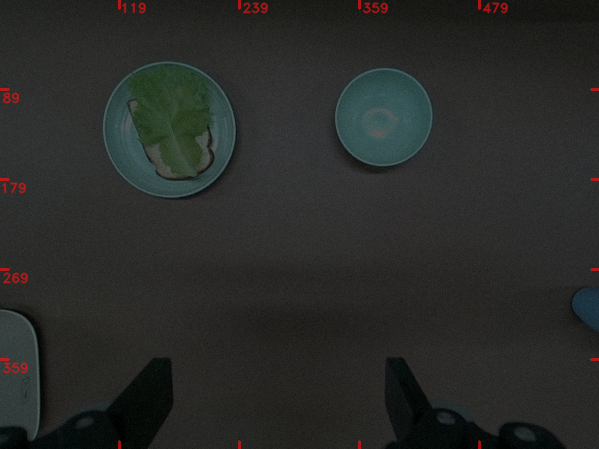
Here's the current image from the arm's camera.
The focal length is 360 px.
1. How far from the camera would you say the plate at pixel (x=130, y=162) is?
55.3 cm
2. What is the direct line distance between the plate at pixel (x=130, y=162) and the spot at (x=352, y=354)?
46.2 cm
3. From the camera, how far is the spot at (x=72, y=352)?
59.7 cm
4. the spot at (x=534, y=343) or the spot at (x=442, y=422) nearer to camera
the spot at (x=442, y=422)
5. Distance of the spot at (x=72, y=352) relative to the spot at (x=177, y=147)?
38.8 cm
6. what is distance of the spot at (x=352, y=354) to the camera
58.6 cm
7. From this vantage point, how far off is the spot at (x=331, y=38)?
54.4 cm
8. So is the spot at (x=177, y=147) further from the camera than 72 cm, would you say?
no
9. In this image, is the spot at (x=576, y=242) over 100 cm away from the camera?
no
